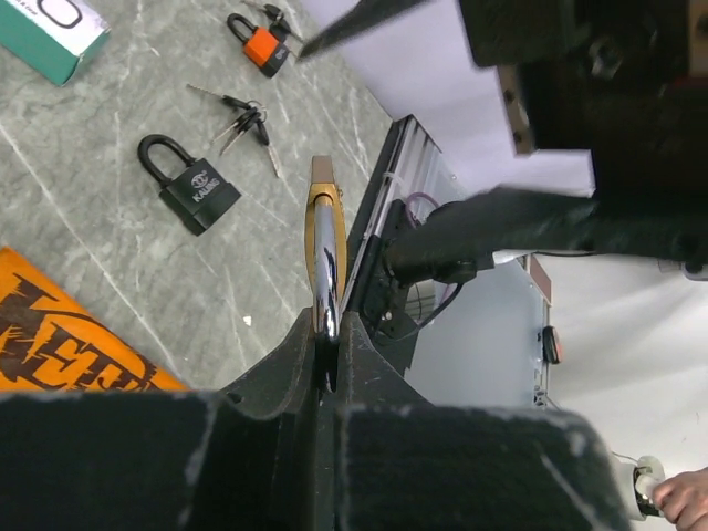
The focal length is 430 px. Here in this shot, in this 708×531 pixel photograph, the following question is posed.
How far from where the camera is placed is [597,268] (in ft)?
3.33

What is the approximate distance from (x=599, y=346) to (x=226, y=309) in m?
1.18

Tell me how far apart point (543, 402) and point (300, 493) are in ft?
2.90

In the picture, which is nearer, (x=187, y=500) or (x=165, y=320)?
(x=187, y=500)

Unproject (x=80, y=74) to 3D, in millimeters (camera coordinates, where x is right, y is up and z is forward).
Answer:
(-218, 155, 342)

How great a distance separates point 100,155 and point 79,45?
0.08 metres

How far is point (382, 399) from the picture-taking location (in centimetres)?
7.6

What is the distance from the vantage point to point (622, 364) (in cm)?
121.6

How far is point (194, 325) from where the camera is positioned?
364 millimetres

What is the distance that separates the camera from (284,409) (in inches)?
2.56

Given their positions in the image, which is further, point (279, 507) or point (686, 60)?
point (686, 60)

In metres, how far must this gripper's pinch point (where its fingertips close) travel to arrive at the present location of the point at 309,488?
0.08

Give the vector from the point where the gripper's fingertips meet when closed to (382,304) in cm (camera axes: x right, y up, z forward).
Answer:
(4.3, -2.8, 39.4)

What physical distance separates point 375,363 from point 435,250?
0.10 metres

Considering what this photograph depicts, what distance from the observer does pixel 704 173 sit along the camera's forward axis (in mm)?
145

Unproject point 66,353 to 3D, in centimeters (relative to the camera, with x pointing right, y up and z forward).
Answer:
(-17.8, -5.3, 26.7)

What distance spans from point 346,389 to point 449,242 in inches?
4.60

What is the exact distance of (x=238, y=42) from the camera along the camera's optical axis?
18.83 inches

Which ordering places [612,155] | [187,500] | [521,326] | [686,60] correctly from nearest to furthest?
[187,500] → [686,60] → [612,155] → [521,326]

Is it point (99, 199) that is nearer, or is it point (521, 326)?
point (99, 199)

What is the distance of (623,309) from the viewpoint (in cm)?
110.3

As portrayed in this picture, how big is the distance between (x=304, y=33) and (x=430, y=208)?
0.32 metres

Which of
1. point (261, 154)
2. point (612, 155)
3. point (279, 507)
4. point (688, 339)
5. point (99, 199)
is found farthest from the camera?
point (688, 339)

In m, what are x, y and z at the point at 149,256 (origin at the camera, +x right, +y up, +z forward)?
(-0.164, 0.010, 0.350)

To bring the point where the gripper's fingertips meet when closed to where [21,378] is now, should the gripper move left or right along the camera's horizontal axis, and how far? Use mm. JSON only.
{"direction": "left", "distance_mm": 187}

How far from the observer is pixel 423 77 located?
67.4 cm

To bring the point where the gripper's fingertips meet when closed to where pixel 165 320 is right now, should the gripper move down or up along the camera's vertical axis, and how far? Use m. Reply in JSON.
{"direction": "down", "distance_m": 0.024}
